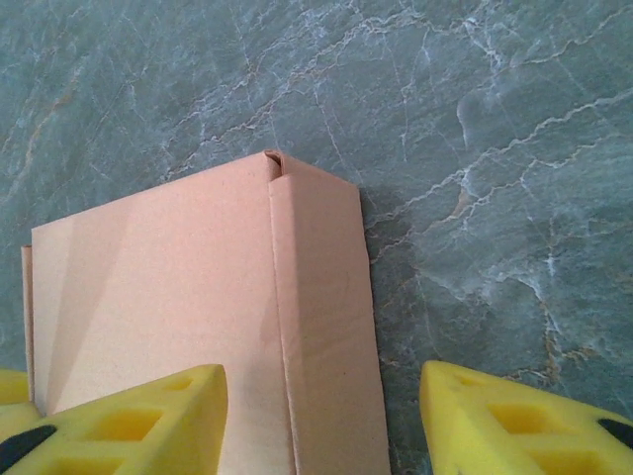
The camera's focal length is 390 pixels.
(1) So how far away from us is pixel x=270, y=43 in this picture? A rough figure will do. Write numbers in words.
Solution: Fifteen centimetres.
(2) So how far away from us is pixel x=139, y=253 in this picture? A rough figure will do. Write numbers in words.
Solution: Thirteen centimetres.
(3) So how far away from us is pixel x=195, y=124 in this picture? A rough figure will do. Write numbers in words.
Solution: Seventeen centimetres.
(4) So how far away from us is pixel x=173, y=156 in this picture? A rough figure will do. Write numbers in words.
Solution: Eighteen centimetres.
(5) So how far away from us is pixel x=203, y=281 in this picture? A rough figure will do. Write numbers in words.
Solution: Eleven centimetres.
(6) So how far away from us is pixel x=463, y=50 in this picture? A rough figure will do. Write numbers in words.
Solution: Eleven centimetres.
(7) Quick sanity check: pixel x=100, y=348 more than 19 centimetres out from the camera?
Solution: No.
